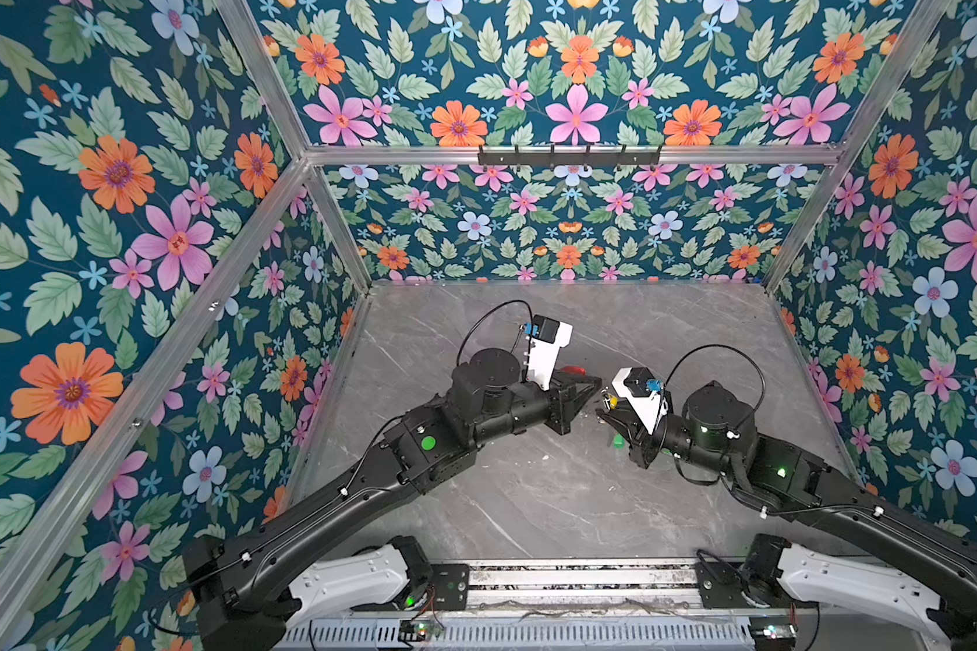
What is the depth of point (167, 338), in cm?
62.0
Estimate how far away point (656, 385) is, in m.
0.541
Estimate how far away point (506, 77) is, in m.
0.838
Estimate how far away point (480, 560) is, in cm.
78.7
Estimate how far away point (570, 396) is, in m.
0.533
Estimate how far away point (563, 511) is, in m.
0.842
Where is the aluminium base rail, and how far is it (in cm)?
(644, 586), 76.9 cm
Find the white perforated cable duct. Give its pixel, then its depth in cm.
(344, 632), 71.9 cm
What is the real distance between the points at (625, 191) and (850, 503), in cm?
78.7
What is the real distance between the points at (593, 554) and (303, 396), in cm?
72.9
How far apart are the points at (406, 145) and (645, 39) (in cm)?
53.4
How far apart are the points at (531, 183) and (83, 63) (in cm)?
73.3
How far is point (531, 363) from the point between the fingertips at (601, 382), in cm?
12.6
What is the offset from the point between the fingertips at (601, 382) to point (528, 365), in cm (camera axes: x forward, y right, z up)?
-6.8, -10.2, 3.1
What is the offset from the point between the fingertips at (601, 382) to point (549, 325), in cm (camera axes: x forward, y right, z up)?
-6.7, -7.5, 8.4
